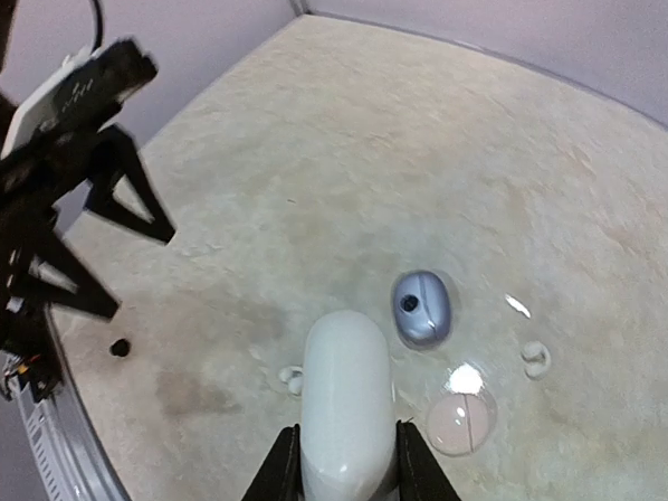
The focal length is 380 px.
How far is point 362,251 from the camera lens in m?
0.366

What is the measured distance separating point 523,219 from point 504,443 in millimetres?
202

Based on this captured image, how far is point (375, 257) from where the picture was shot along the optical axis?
0.358 meters

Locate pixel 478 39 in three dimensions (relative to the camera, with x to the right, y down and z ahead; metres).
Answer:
(0.212, -0.311, 0.476)

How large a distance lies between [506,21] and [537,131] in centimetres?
17.9

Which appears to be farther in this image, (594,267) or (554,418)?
(594,267)

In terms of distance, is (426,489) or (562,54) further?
(562,54)

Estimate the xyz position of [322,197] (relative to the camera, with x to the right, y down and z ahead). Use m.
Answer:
(-0.013, -0.058, 0.414)

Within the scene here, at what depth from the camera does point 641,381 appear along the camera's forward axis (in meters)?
0.227

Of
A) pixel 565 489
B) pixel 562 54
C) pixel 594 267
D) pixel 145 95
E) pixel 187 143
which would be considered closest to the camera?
pixel 565 489

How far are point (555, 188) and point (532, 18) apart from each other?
9.51 inches

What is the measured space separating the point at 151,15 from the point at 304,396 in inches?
27.08

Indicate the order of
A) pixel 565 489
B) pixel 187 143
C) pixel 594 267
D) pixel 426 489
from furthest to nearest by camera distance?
pixel 187 143
pixel 594 267
pixel 565 489
pixel 426 489

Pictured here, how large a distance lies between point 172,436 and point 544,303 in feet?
1.214

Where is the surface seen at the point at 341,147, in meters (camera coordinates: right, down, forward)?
(0.008, -0.123, 0.444)

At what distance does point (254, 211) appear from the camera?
43.5 centimetres

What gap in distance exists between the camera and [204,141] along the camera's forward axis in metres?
0.538

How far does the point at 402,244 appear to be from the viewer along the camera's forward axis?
1.171ft

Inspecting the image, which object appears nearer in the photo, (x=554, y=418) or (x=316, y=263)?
(x=554, y=418)

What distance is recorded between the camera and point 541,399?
0.829ft

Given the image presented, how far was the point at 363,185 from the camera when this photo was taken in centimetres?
40.5

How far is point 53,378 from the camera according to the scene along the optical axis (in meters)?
0.396

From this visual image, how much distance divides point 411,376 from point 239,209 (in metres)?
0.274
